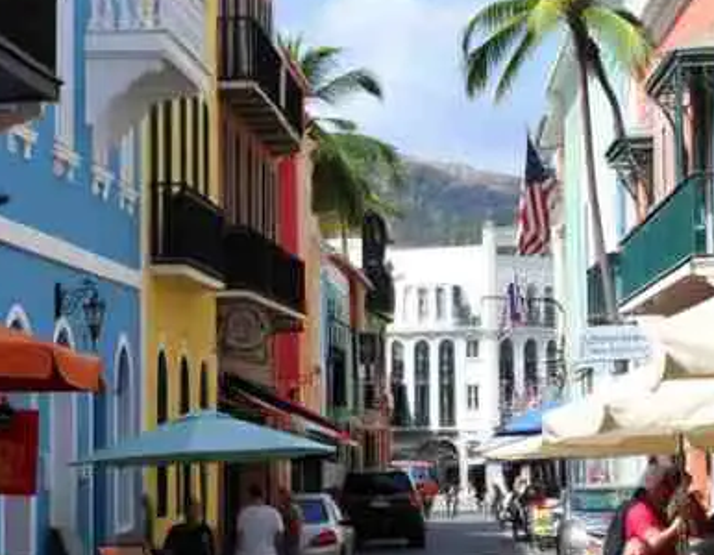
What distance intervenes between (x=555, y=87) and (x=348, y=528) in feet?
88.0

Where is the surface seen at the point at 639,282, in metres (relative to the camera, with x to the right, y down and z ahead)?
(3.94, 0.06, 35.26)

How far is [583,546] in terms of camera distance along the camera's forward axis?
129 feet

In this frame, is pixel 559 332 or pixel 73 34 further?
pixel 559 332

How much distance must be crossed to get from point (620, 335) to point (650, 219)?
3874mm

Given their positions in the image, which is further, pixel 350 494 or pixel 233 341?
pixel 350 494

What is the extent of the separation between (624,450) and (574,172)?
3884 cm

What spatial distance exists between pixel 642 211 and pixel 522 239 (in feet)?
74.4

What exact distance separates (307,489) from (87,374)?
49.0m

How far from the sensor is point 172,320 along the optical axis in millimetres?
33961

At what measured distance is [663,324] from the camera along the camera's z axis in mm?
10796

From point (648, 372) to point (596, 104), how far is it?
44.3 m

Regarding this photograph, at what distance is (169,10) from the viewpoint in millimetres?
26978

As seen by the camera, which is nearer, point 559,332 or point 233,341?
point 233,341

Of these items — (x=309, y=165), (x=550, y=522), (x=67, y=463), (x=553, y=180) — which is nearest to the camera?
(x=67, y=463)

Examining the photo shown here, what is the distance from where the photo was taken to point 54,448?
25.0 meters

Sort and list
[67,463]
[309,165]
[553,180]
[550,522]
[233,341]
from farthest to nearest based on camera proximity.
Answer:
1. [553,180]
2. [309,165]
3. [550,522]
4. [233,341]
5. [67,463]

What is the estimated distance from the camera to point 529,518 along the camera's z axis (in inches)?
2264

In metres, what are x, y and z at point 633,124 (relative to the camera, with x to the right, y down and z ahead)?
(5.15, -2.84, 46.86)

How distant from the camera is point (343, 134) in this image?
7136cm

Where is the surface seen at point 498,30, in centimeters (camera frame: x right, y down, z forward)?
(244, -425, 4337)

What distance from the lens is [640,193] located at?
4097 cm

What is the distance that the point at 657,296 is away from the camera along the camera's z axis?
108ft
